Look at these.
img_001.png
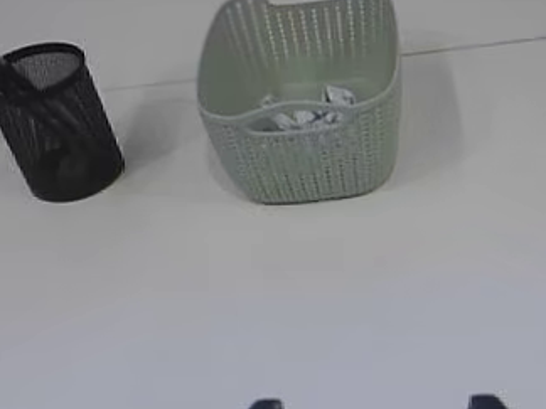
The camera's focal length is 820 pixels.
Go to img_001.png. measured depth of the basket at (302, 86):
78 centimeters.
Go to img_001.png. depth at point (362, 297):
56 centimeters.
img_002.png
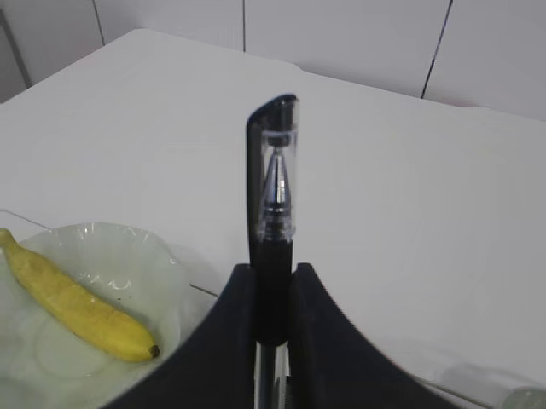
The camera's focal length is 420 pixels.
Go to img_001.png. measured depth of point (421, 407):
48 centimeters.
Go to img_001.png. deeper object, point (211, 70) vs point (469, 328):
Point (211, 70).
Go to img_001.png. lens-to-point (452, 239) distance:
58 centimeters.
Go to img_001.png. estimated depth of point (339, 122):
58 centimeters.
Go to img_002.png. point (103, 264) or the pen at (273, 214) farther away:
Point (103, 264).
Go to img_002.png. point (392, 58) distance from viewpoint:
84 centimeters.
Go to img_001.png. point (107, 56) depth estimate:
91 centimeters.
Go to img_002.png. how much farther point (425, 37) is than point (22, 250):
35 centimeters.
